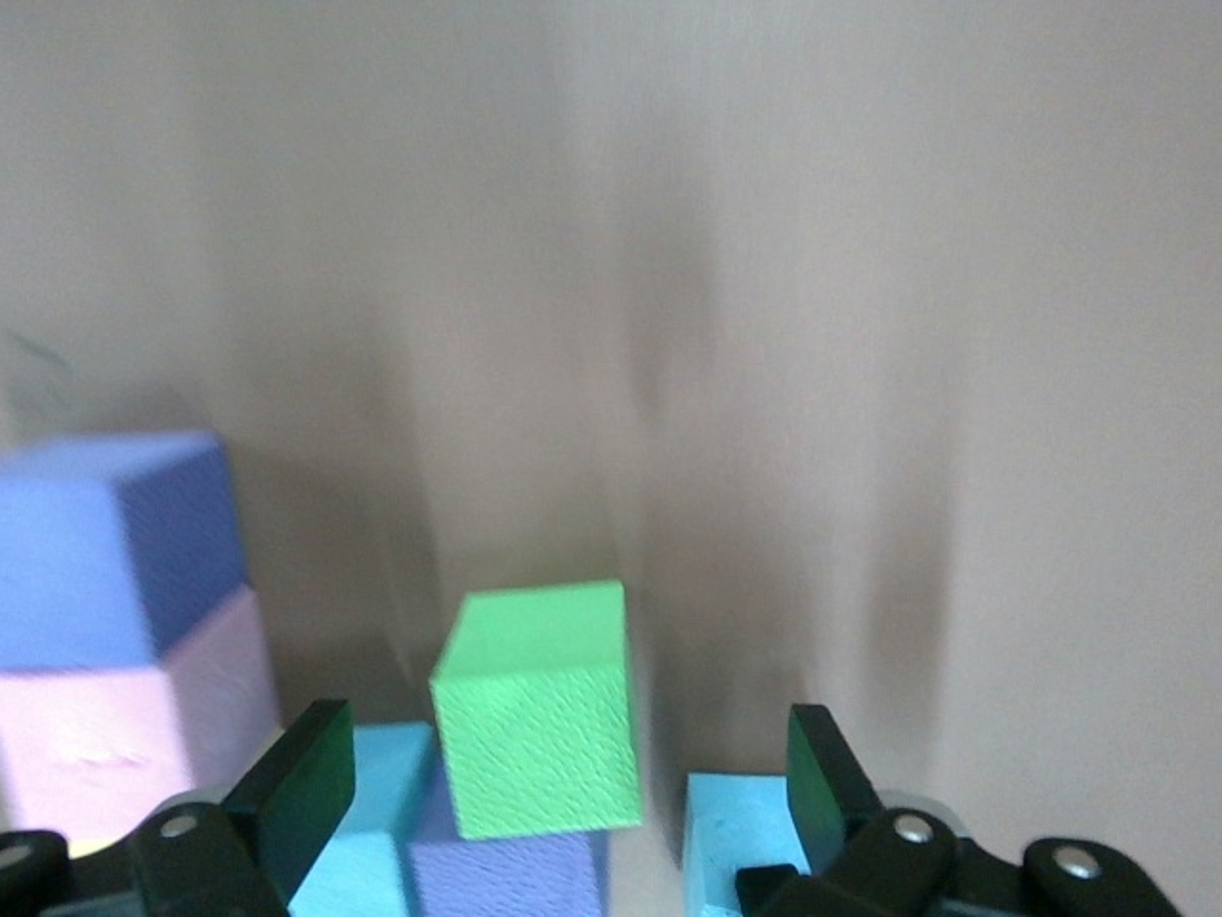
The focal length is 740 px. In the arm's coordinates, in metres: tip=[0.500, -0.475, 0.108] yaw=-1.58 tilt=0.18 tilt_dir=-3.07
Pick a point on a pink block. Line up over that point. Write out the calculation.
Pink block: pixel (104, 744)
Going straight down, the gripper lands at: (584, 553)
Error right in the picture ≈ -0.150 m
Error up in the picture ≈ -0.036 m
Picture right, in the arm's axes = (cos(yaw), sin(yaw)) = (cos(-1.58), sin(-1.58)) = (-0.009, -1.000)
Picture up, in the arm's axes = (-sin(yaw), cos(yaw)) = (1.000, -0.009)
Move = error right × picture right + error up × picture up = -0.150 × (-0.009, -1.000) + (-0.036) × (1.000, -0.009) = (-0.035, 0.150) m
New position = tip + move = (0.500, -0.475) + (-0.035, 0.150) = (0.465, -0.325) m
Length of the move = √((-0.035)² + 0.150²) = 0.154 m
Lined up before the move (within 0.02 m)? 0.154 ≥ 0.02, so no
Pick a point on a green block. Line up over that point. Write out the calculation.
Green block: pixel (531, 677)
Going straight down, the gripper lands at: (584, 553)
Error right in the picture ≈ -0.015 m
Error up in the picture ≈ -0.015 m
Picture right, in the arm's axes = (cos(yaw), sin(yaw)) = (cos(-1.58), sin(-1.58)) = (-0.009, -1.000)
Picture up, in the arm's axes = (-sin(yaw), cos(yaw)) = (1.000, -0.009)
Move = error right × picture right + error up × picture up = -0.015 × (-0.009, -1.000) + (-0.015) × (1.000, -0.009) = (-0.015, 0.015) m
New position = tip + move = (0.500, -0.475) + (-0.015, 0.015) = (0.485, -0.460) m
Length of the move = √((-0.015)² + 0.015²) = 0.021 m
Lined up before the move (within 0.02 m)? 0.021 ≥ 0.02, so no
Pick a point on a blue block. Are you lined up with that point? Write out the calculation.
Blue block: pixel (121, 543)
Going straight down, the gripper lands at: (584, 553)
Error right in the picture ≈ -0.132 m
Error up in the picture ≈ 0.029 m
Picture right, in the arm's axes = (cos(yaw), sin(yaw)) = (cos(-1.58), sin(-1.58)) = (-0.009, -1.000)
Picture up, in the arm's axes = (-sin(yaw), cos(yaw)) = (1.000, -0.009)
Move = error right × picture right + error up × picture up = -0.132 × (-0.009, -1.000) + 0.029 × (1.000, -0.009) = (0.030, 0.132) m
New position = tip + move = (0.500, -0.475) + (0.030, 0.132) = (0.530, -0.343) m
Length of the move = √(0.030² + 0.132²) = 0.135 m
Lined up (within 0.02 m)? 0.135 ≥ 0.02, so no
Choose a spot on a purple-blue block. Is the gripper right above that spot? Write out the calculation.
Purple-blue block: pixel (545, 874)
Going straight down, the gripper lands at: (584, 553)
Error right in the picture ≈ -0.015 m
Error up in the picture ≈ -0.092 m
Picture right, in the arm's axes = (cos(yaw), sin(yaw)) = (cos(-1.58), sin(-1.58)) = (-0.009, -1.000)
Picture up, in the arm's axes = (-sin(yaw), cos(yaw)) = (1.000, -0.009)
Move = error right × picture right + error up × picture up = -0.015 × (-0.009, -1.000) + (-0.092) × (1.000, -0.009) = (-0.092, 0.016) m
New position = tip + move = (0.500, -0.475) + (-0.092, 0.016) = (0.408, -0.459) m
Length of the move = √((-0.092)² + 0.016²) = 0.093 m
Lined up (within 0.02 m)? 0.093 ≥ 0.02, so no
